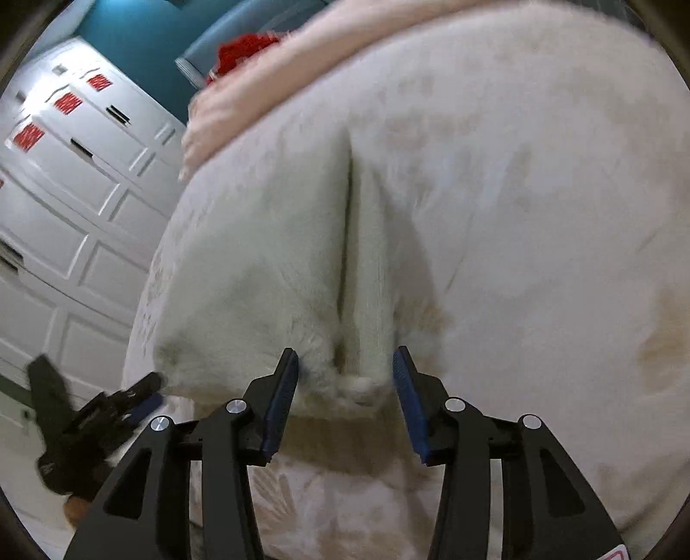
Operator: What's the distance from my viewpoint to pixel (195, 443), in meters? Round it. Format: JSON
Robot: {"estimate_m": 0.06}
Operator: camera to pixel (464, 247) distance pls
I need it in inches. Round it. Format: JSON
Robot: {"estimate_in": 6}
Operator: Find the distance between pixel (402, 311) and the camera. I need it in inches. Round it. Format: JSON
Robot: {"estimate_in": 6}
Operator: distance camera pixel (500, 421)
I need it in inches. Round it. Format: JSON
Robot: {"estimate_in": 3}
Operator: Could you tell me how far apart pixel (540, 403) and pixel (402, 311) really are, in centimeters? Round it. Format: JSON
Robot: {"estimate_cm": 10}
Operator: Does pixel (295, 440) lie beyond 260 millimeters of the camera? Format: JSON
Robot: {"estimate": false}
